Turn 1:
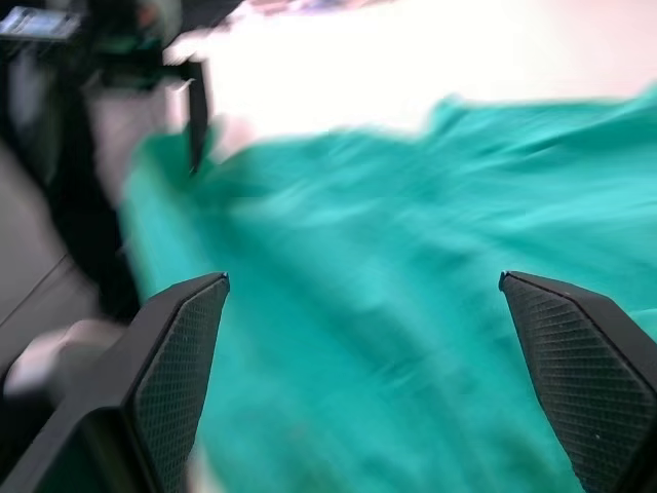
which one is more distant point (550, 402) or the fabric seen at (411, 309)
fabric seen at (411, 309)

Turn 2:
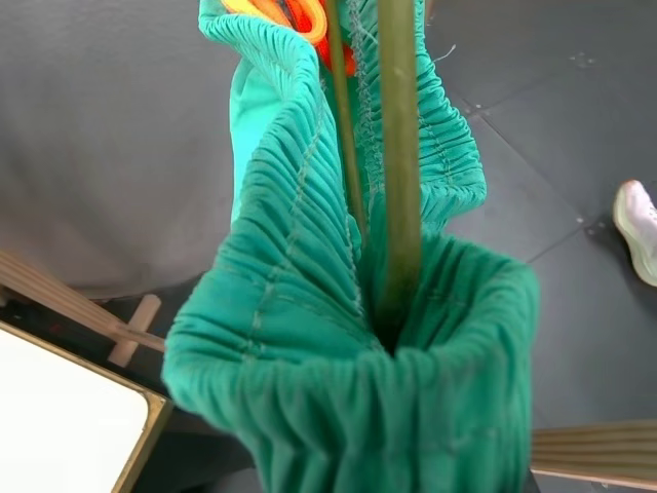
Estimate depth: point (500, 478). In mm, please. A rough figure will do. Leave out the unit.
62

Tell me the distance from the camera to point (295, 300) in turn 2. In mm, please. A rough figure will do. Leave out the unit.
71

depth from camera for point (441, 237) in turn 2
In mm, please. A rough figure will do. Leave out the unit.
81

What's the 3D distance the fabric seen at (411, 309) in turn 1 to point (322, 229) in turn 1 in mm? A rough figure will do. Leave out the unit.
78

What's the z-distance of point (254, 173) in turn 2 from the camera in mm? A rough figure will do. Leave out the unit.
80

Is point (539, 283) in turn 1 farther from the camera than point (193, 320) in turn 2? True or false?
true

